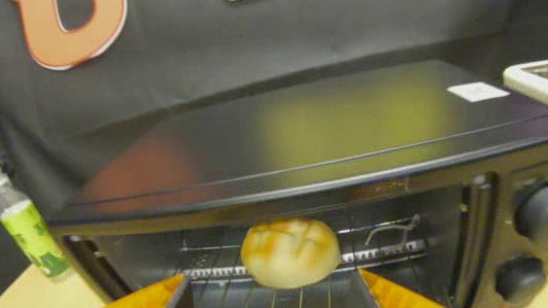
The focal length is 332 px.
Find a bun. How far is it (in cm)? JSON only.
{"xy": [291, 251], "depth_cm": 21.2}
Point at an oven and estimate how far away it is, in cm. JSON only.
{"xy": [327, 176], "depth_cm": 13.7}
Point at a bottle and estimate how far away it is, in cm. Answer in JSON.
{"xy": [28, 228], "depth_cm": 35.4}
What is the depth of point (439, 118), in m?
0.166
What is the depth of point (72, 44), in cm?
56.0
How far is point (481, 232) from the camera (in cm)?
13.6
